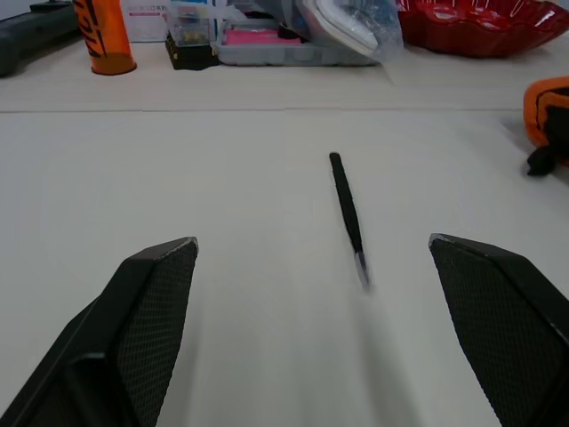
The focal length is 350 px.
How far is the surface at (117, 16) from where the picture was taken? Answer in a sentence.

That's 14.2 inches.

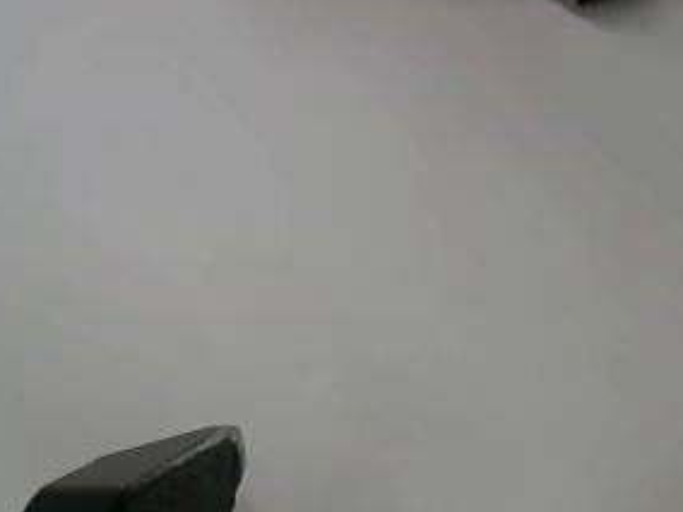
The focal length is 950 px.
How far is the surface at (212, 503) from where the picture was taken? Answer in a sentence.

That's 3.7 inches.

